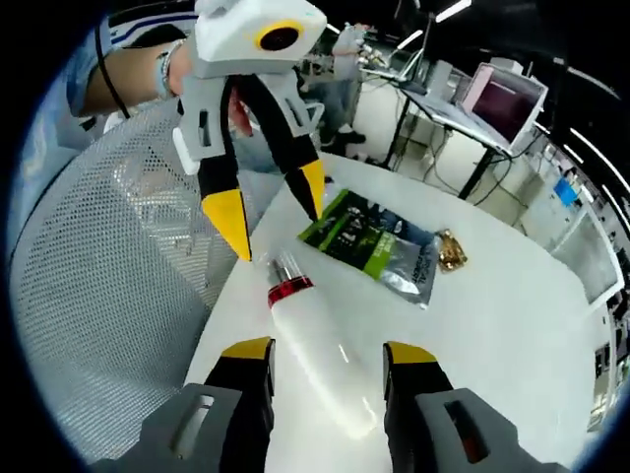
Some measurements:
Query: Determine whether the red collar at pixel <289, 289> or the sachet at pixel <379, 241> is closer to the camera. Return JSON.
Result: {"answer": "red collar"}
Query: How far from the camera would you say the white bottle at pixel <325, 360> is? I need it in cm. Round it. Return JSON.
Result: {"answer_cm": 12}
Query: What's the range from the camera to the spot at <348, 202>? I need it in cm. Round it. Return JSON.
Result: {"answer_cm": 28}
Query: does the spot at <505, 267> sit closer to the lens than the spot at <314, 261> does
Return JSON.
Result: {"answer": false}
Query: Which is further off, the spot at <226, 149> or the spot at <323, 94>? Return JSON.
Result: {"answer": "spot at <323, 94>"}
Query: Would the spot at <235, 249> be farther from the viewpoint than the spot at <430, 336>? Return JSON.
Result: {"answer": false}
